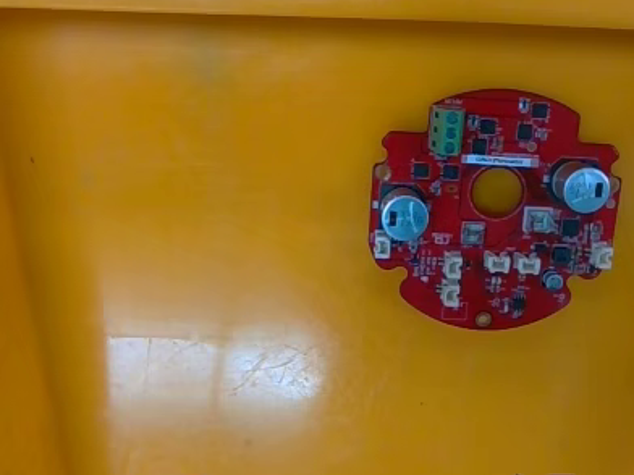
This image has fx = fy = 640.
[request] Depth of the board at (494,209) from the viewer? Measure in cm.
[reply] 23.4 cm
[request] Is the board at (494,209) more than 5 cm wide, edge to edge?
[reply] yes
